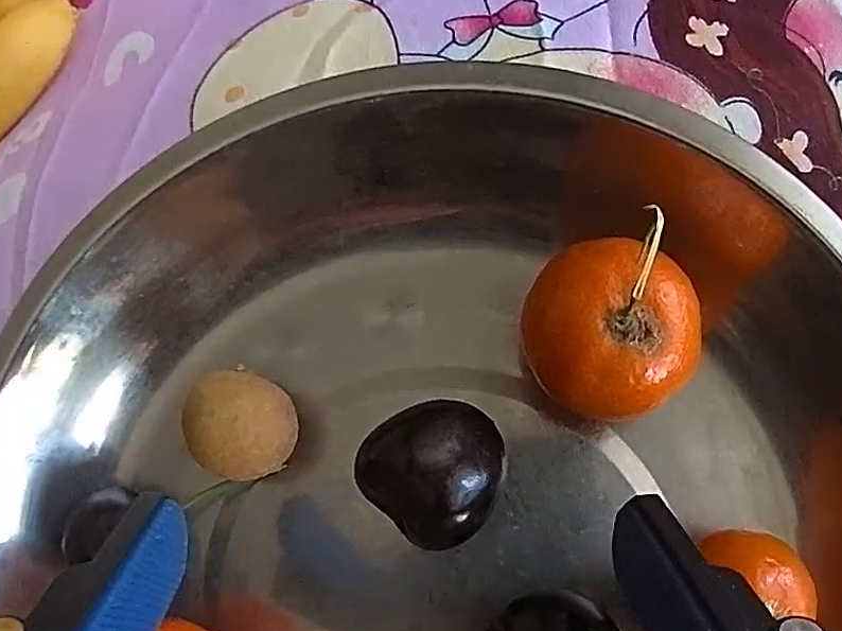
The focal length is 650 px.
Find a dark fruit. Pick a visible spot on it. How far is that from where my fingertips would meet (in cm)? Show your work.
Where the fingertips would meet: pixel (398, 500), depth ≈ 12.9 cm
Dark fruit: pixel (432, 467), depth ≈ 12.4 cm
Forward = object depth - fingertip depth = 12.4 - 12.9 = -0.5 cm
Right of the fingertips ≈ 0.6 cm
Down from the fingertips ≈ -0.8 cm
Distance = √(forward² + right² + down²) = √((-0.5)² + 0.6² + (-0.8)²) = 1.1 cm
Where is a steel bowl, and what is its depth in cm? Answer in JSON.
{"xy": [349, 238], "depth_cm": 15.8}
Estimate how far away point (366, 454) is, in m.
0.13
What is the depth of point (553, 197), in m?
0.14
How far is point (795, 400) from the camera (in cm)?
12.7
